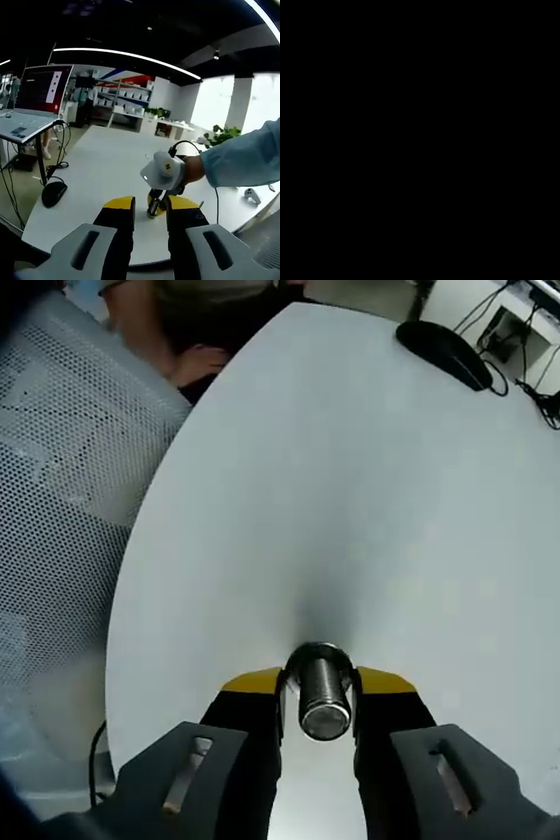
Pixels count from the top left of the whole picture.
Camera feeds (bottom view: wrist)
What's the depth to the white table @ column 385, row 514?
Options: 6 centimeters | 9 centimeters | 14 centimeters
14 centimeters

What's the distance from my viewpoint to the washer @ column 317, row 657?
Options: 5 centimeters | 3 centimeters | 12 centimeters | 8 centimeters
12 centimeters

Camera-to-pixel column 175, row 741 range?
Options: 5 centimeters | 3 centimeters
5 centimeters

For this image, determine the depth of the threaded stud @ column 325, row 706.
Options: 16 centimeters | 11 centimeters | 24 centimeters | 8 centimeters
8 centimeters

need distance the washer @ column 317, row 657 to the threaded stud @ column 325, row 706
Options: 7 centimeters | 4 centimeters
4 centimeters

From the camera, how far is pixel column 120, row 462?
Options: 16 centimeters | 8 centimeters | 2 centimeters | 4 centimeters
16 centimeters

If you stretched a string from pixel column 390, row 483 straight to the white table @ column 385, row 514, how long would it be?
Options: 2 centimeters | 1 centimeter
2 centimeters

